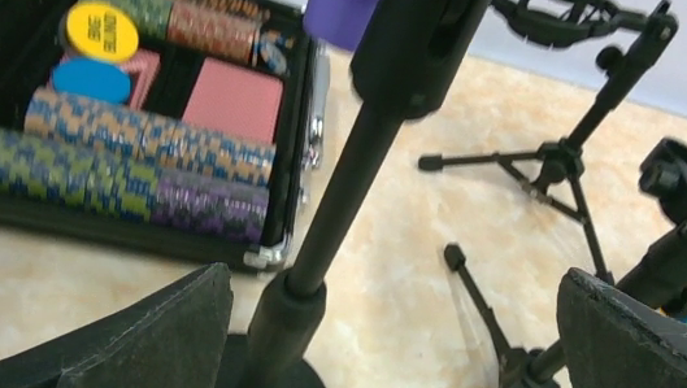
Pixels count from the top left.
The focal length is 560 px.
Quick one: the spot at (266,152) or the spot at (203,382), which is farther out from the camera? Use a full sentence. Of the spot at (203,382) and the spot at (266,152), the one farther from the camera is the spot at (266,152).
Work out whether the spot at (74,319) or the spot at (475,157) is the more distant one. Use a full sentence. For the spot at (74,319) versus the spot at (475,157), the deeper object is the spot at (475,157).
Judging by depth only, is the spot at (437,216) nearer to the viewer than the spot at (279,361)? no
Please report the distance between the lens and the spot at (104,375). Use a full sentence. Judging by eye, the spot at (104,375) is 88mm from the camera.
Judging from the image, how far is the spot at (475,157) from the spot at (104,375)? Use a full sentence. The straight-line distance between the spot at (475,157) and the spot at (104,375) is 433mm.
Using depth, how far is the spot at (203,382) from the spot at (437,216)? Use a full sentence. The spot at (203,382) and the spot at (437,216) sit about 355mm from each other.
